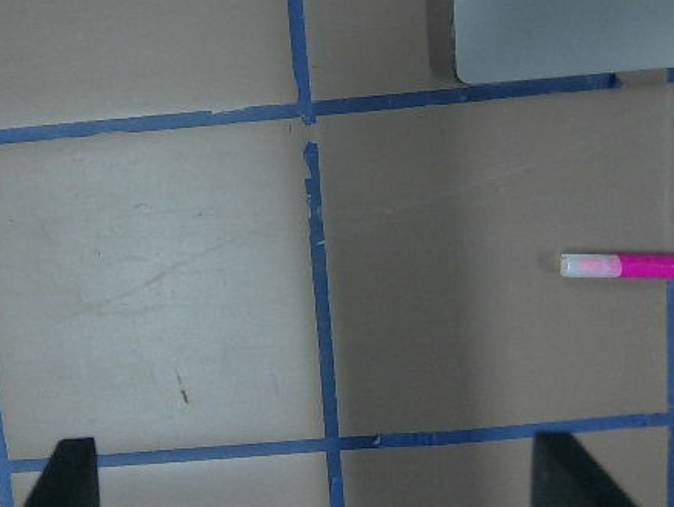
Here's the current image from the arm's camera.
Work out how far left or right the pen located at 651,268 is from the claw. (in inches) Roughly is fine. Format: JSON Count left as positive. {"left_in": -10}
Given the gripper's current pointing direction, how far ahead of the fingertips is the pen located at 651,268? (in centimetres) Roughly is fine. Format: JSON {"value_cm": 32}
